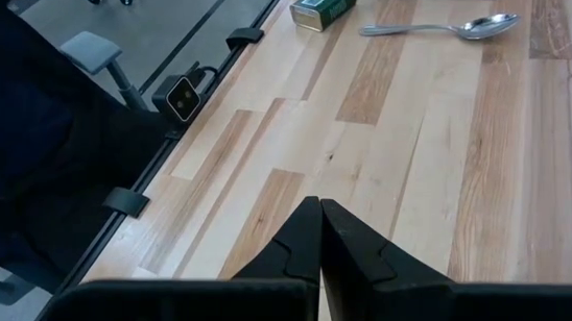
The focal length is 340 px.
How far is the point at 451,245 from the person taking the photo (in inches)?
10.24

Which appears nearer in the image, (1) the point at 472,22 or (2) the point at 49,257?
(1) the point at 472,22

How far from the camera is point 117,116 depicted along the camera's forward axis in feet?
2.356

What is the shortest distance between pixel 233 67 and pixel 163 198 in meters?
0.220

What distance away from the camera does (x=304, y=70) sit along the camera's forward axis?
1.449 ft

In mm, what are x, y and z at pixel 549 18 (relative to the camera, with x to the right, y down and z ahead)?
(298, -161, 374)

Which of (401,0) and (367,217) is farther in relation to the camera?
(401,0)

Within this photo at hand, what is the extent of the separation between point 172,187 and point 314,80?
21.2cm

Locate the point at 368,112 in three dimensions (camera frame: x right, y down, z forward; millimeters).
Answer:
(90, -53, 366)

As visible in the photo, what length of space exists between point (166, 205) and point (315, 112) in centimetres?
19.5

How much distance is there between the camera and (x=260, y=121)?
0.405 metres

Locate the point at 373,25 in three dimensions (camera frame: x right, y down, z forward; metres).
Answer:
(0.119, -0.184, 0.456)

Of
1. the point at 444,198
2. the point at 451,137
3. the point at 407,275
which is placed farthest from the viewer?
the point at 451,137

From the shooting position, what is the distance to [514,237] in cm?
25.1

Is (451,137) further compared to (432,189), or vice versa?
(451,137)

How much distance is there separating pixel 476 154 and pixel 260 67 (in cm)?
29.6

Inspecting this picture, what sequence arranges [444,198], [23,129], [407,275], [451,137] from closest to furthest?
1. [407,275]
2. [444,198]
3. [451,137]
4. [23,129]

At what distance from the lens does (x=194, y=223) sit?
34.2 centimetres

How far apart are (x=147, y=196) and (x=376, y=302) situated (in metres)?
0.369

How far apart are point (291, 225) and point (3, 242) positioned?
28.52 inches

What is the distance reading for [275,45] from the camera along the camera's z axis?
49.5 centimetres

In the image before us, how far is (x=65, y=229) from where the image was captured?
594 millimetres

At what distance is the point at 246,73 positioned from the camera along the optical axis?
47.3 cm
